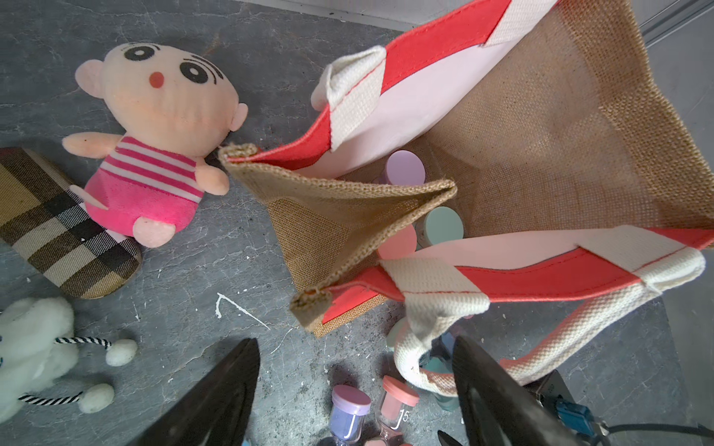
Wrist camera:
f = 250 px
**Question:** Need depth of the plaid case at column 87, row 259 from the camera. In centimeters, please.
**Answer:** 22.6 cm

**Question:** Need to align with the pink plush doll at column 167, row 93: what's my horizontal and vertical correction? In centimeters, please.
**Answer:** 16.5 cm left and 7.8 cm up

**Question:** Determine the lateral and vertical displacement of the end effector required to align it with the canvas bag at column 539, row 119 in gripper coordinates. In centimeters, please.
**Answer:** 15.6 cm right and 5.9 cm up

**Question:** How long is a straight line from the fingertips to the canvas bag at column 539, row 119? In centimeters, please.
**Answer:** 23.1 cm

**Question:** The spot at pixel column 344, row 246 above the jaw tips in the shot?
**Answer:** yes

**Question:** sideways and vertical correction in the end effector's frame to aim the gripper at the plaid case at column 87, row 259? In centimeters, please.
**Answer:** 24.4 cm left and 4.9 cm down

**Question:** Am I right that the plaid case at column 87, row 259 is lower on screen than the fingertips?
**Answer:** no

